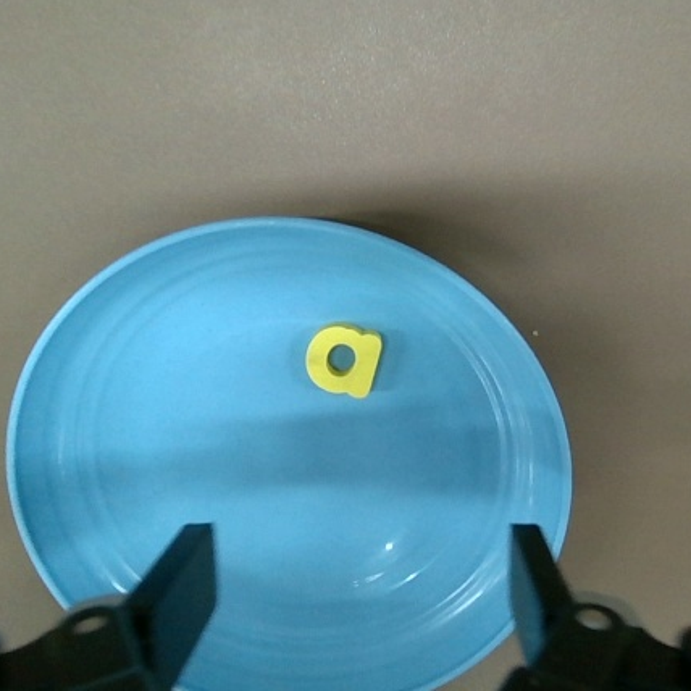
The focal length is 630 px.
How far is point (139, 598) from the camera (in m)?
0.119
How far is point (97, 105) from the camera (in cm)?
20.8
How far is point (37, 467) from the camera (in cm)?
22.2
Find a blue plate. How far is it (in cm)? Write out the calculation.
Location: (168, 407)
Edge pixels: (8, 454), (569, 454)
Apparent size = 569 − 8 = 561 px
Real size ≈ 19.3 cm
Distance = focal length × real size / apparent size = 630 × 19.3 / 561 = 21.7 cm
